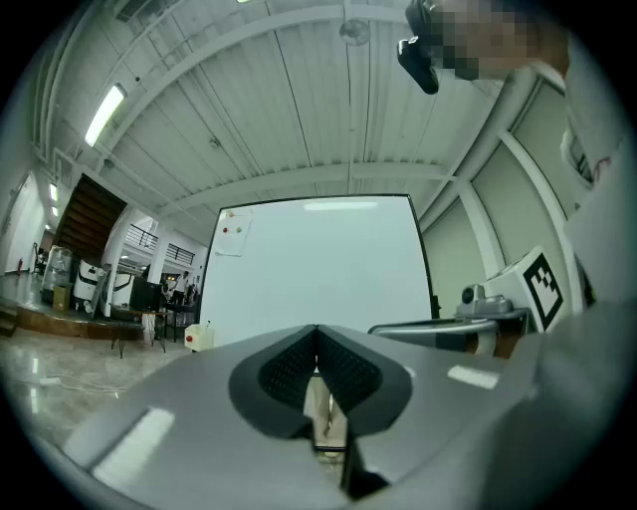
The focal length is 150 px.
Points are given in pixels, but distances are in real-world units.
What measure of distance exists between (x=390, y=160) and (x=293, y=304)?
1.828 meters

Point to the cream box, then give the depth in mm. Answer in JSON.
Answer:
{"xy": [198, 337], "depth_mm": 470}

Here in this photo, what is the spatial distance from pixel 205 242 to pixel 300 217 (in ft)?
11.306

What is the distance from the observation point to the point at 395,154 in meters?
1.391

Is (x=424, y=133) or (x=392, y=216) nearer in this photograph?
(x=392, y=216)

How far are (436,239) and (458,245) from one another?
509mm

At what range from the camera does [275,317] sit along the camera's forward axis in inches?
21.77

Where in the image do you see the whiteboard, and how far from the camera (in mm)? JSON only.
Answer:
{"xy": [319, 268], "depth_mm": 578}

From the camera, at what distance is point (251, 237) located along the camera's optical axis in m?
0.669

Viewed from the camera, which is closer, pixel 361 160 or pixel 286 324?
pixel 286 324

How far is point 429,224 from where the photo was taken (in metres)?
2.331

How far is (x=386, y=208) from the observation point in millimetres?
610

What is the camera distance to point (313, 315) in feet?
1.742

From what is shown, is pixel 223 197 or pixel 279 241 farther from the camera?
pixel 223 197

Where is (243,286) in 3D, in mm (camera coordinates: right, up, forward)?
(-330, -143, 615)

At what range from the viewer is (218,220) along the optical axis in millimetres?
719

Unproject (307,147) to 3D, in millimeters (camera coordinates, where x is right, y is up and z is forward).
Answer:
(-115, 1099, 1361)

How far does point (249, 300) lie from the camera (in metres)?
0.593

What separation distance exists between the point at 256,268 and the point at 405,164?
6.177 feet
